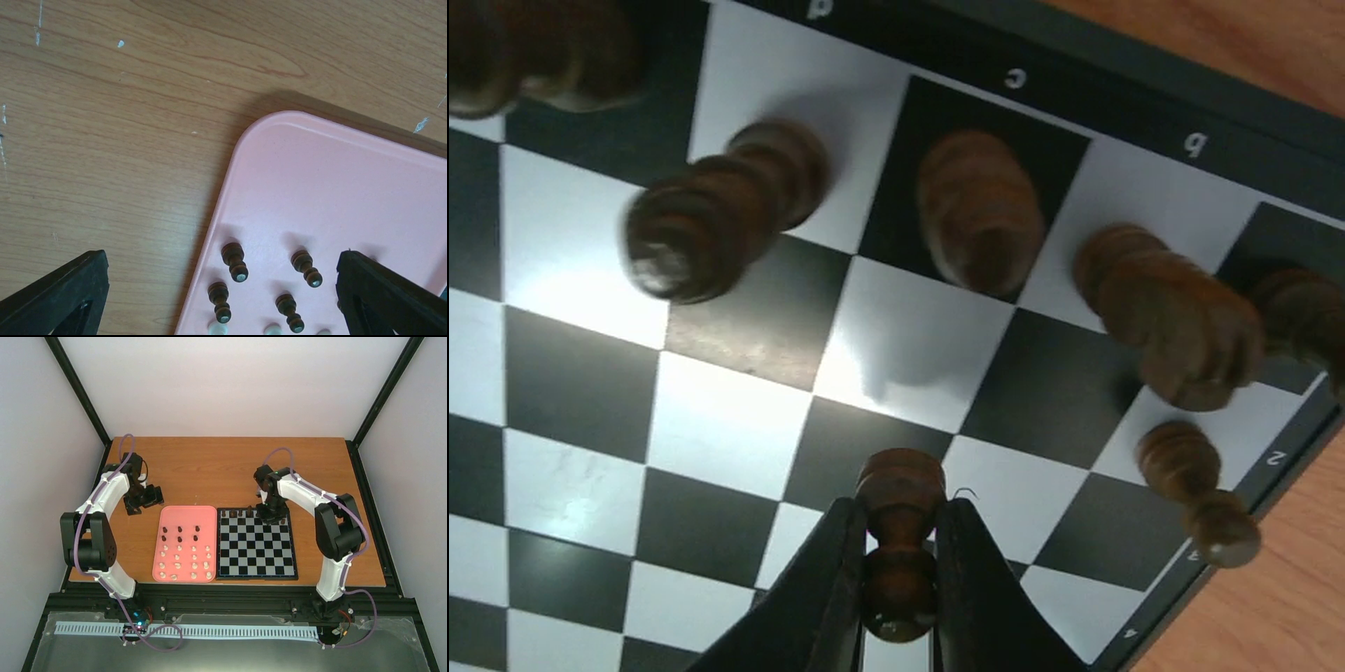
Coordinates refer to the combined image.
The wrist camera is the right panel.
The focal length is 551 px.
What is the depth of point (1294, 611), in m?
0.163
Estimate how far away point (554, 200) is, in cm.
9.7
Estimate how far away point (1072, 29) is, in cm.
8.3
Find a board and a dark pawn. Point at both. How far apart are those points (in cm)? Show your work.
Board: pixel (582, 329), depth: about 10.8 cm
Dark pawn: pixel (901, 484), depth: about 8.8 cm
Offset in the image plane: about 6.8 cm
Depth offset = 10.8 - 8.8 = 2.0 cm
Total distance = sqrt(offset in the image plane^2 + depth offset^2) = sqrt(6.8^2 + 2.0^2) = 7.1 cm
